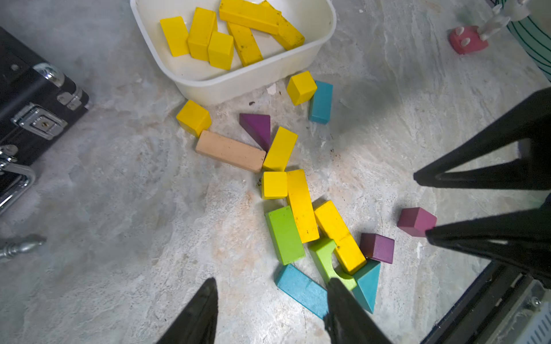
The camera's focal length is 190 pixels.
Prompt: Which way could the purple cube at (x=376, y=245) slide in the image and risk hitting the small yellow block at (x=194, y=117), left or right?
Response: left

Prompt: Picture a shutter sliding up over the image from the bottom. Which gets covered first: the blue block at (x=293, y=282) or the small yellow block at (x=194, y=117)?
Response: the blue block

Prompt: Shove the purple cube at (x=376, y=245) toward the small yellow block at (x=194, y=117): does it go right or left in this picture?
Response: left

